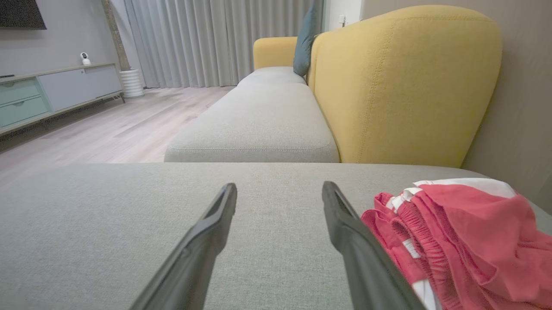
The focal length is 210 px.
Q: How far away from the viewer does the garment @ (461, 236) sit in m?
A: about 0.16 m
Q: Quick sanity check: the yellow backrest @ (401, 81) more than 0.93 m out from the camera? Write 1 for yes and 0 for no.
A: 0
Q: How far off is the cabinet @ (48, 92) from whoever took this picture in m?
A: about 1.82 m
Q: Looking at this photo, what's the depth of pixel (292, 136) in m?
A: about 0.66 m
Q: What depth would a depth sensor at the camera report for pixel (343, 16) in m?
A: about 1.94 m
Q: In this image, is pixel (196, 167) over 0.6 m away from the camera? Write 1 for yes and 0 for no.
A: 0
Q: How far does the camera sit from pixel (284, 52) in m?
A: about 2.54 m
